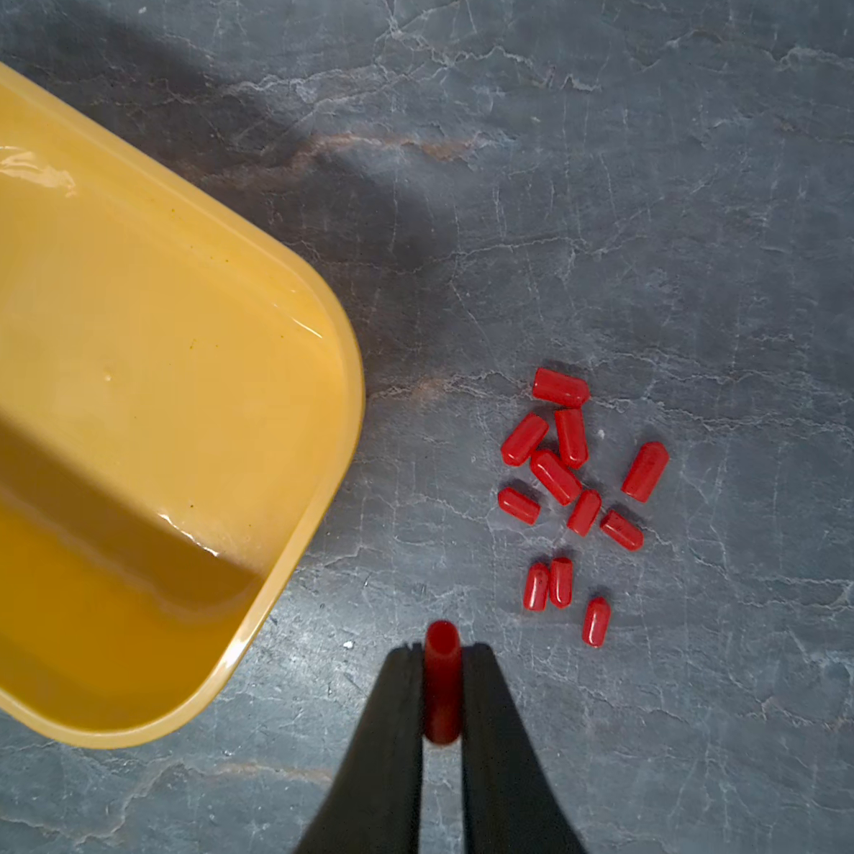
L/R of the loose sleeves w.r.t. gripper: right
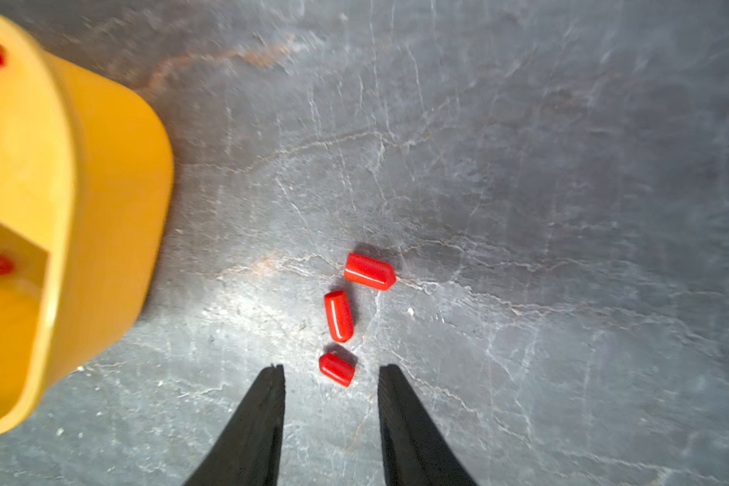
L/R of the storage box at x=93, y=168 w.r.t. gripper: left
